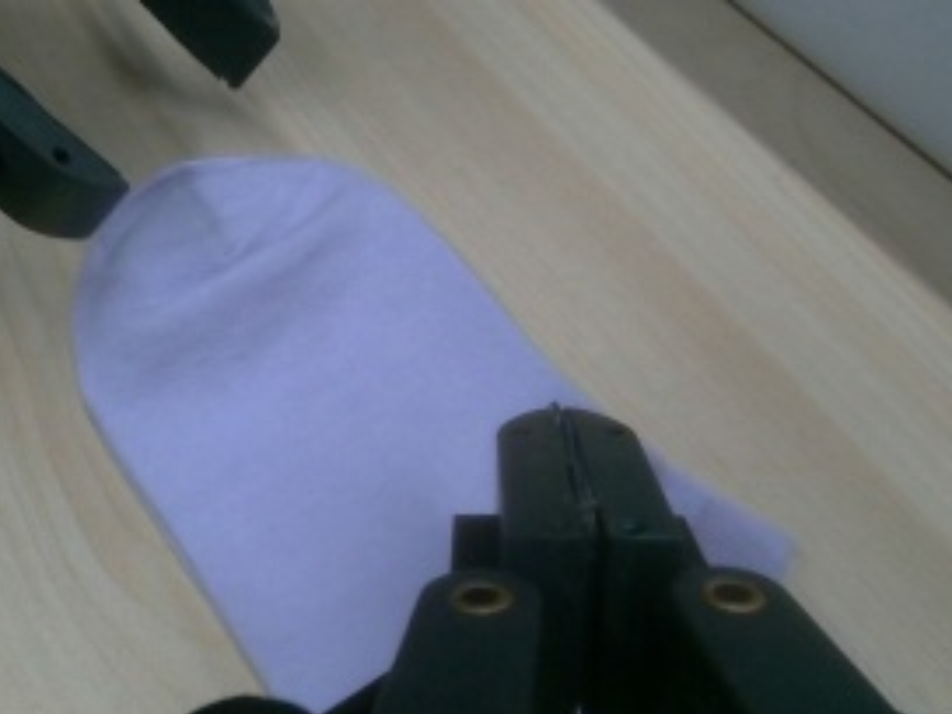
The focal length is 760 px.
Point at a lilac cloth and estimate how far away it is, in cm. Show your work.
Location: (313, 369)
Edges: (160, 519), (456, 256)
Size in pixels = √((456 - 160)² + (519 - 256)²) = 396 px
Actual size ≈ 8.6 cm
Depth = focal length · actual size / size in pixels = 760 · 8.6 / 396 = 16.5 cm
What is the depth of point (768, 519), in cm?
15.2
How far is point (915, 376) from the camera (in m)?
0.167
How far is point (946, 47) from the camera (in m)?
0.169
